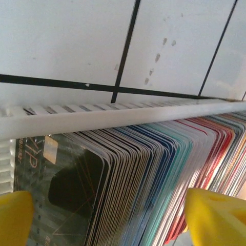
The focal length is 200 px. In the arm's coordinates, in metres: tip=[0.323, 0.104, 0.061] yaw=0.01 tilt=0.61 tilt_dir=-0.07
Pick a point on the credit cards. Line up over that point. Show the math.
Credit cards: at (143, 174)
Spot straight below the gripper: (106, 199)
Gap right in the picture ≈ 0.013 m
Gap up in the picture ≈ 0.015 m
Picture right, in the arm's axes = (cos(yaw), sin(yaw)) = (cos(0.01), sin(0.01)) = (1.000, 0.010)
Picture up, in the arm's axes = (-sin(yaw), cos(yaw)) = (-0.010, 1.000)
Move = gap right * picture right + gap up * picture up = 0.013 * (1.000, 0.010) + 0.015 * (-0.010, 1.000) = (0.013, 0.015) m
Goal = tip + move = (0.323, 0.104) + (0.013, 0.015) = (0.336, 0.119) m
Distance to move = sqrt(0.013^2 + 0.015^2) = 0.01985 m
Lined up to begin with (within 0.02 m)? 0.01985 < 0.02, so yes
